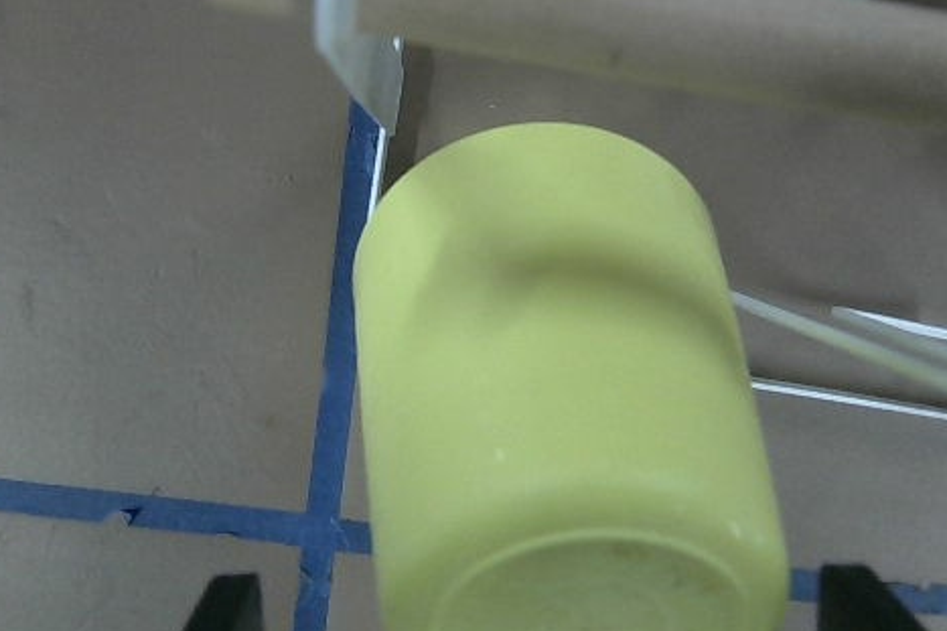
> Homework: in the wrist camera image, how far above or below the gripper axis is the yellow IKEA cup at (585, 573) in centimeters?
Moving 2.1 centimetres up aligns it.
